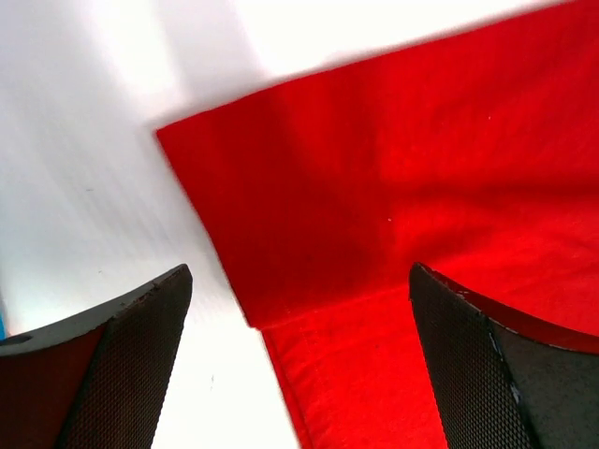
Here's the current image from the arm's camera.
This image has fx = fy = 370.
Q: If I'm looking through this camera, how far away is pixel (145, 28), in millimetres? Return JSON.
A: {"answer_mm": 121}
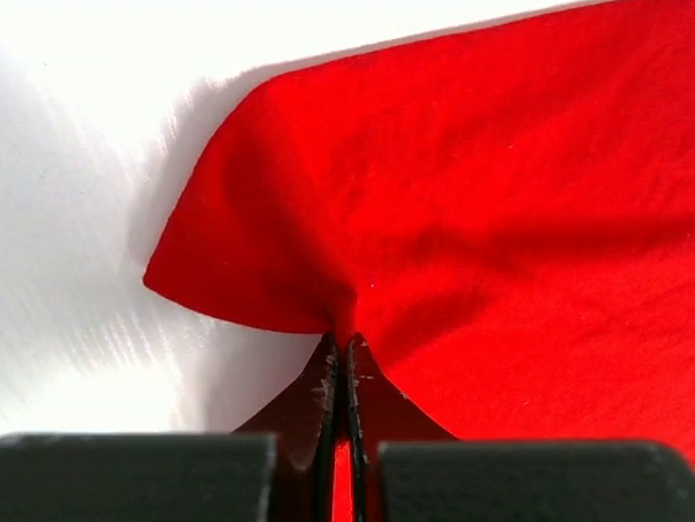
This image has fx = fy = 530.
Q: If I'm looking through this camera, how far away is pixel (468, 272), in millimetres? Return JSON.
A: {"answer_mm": 178}
